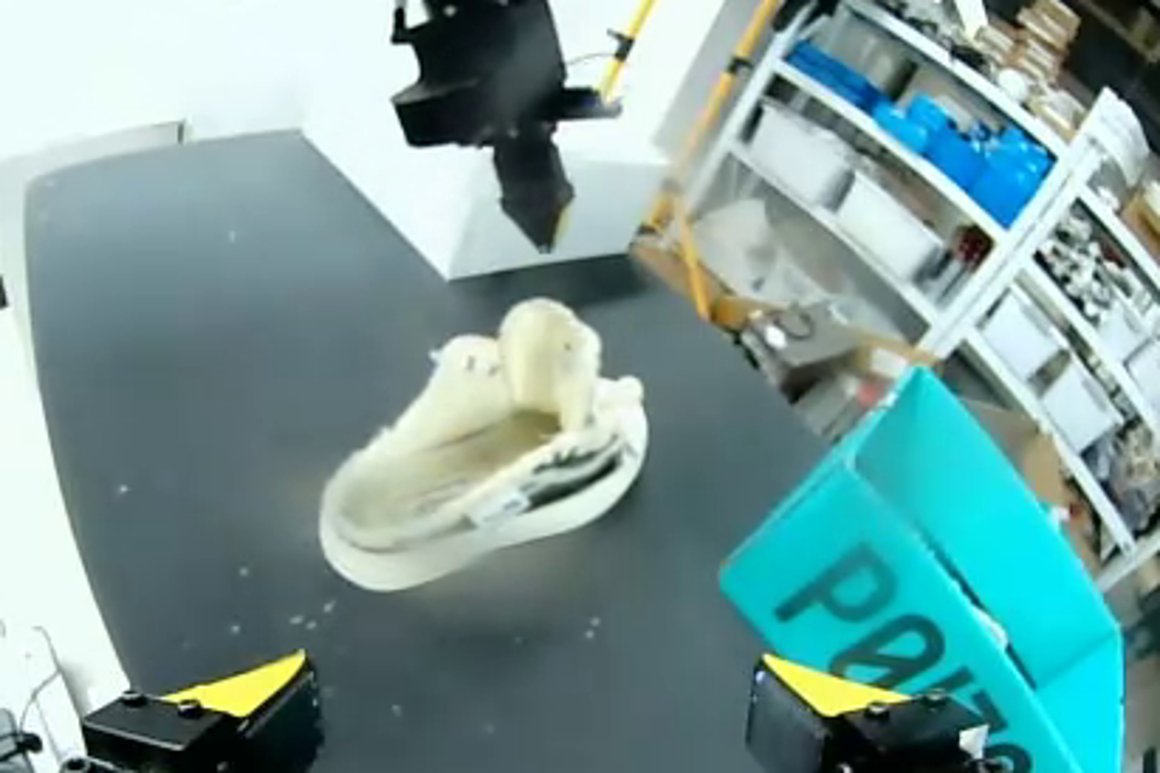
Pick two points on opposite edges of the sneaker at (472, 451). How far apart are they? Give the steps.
Real size ≈ 12.6 cm
Edges: (431, 375), (523, 543)
Size in pixels = √((523 - 431)² + (543 - 375)²) = 192 px
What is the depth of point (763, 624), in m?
0.42
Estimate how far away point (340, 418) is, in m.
0.42
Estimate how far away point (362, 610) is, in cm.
33.4
